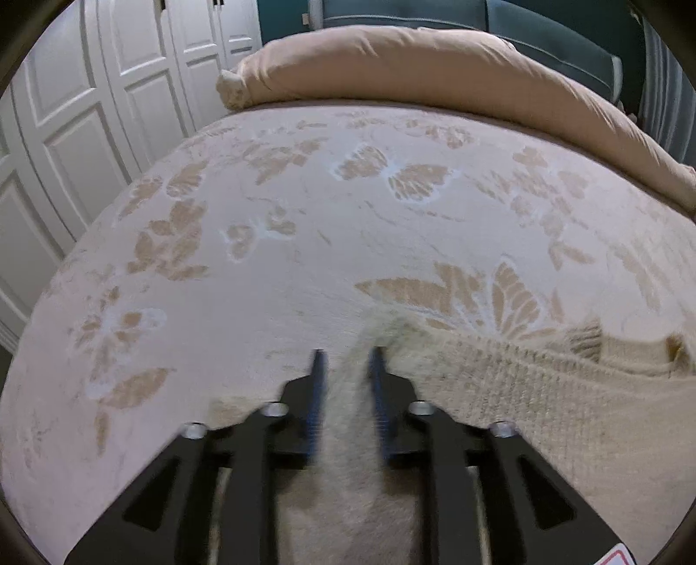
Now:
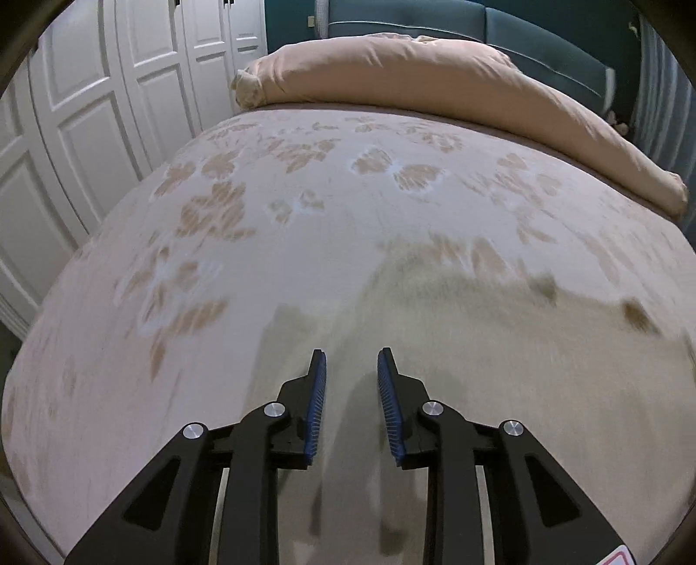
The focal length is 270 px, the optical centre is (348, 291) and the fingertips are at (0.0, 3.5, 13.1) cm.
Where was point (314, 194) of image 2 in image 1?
[284, 210]
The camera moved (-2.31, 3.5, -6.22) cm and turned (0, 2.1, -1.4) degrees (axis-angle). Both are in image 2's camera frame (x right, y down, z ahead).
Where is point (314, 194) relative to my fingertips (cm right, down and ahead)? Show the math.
In image 1: (284, 210)
Lens distortion: small
Corrected for the turn = (284, 210) rotated by (0, -2.1, 1.4) degrees = (275, 208)
Shift in x = 275 - 314 = -39 px
Pixels from centre = 275 - 348 = -73 px
Depth = (focal length * move right - pixels from centre * move ahead) / shift = (270 * (-2.31) - (-73) * (-6.22)) / (-39) = (-623.7 - 454.06) / (-39) = -1077.76 / (-39) = 27.6 cm
Right of the camera: about -3.7 cm
Down from the camera: about -10.5 cm
From the fingertips = (right, down, depth) - fingertips = (-3.7, -10.5, 27.6) - (0.0, 3.5, 13.1) = (-3.7, -14.0, 14.5) cm
Would the fingertips close on that exact spot? no
